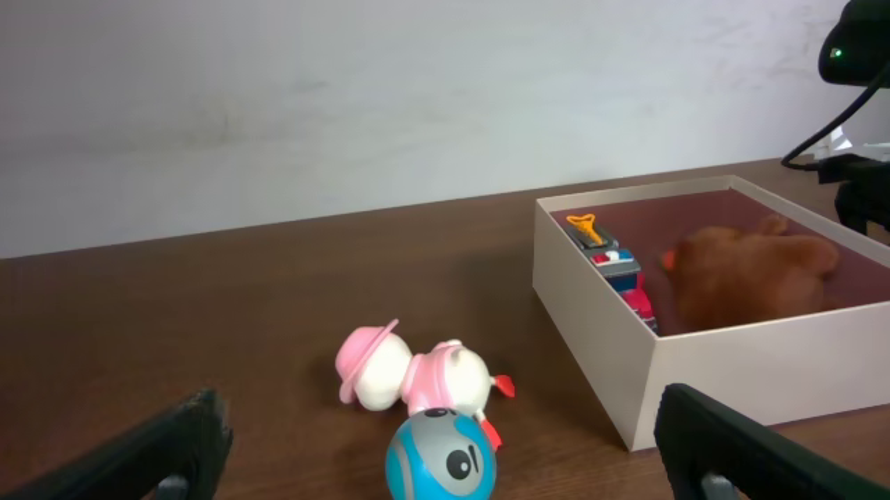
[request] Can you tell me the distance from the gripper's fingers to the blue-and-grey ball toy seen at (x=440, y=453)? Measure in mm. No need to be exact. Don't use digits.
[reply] one hundred forty millimetres
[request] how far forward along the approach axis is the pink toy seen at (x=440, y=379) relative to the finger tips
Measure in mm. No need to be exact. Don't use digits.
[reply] one hundred forty-nine millimetres
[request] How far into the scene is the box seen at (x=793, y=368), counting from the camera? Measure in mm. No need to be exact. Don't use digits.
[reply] two hundred fifty-six millimetres
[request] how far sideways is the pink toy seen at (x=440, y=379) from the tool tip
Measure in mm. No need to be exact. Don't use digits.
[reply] four millimetres left
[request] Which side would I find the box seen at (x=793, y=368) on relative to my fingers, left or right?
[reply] right
